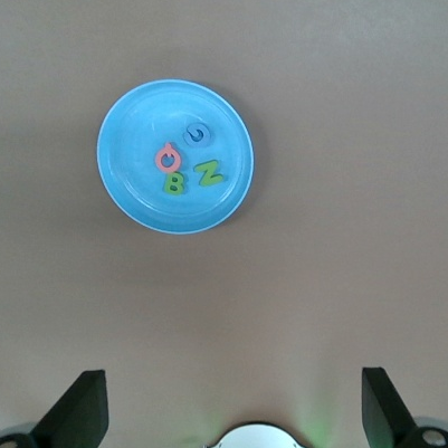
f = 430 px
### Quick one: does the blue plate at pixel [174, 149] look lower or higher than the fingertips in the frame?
higher

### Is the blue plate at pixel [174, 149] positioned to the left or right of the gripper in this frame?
left

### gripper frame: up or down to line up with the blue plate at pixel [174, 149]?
up

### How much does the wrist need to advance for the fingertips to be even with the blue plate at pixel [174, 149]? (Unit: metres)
about 0.413 metres

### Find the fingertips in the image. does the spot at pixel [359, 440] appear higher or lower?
lower

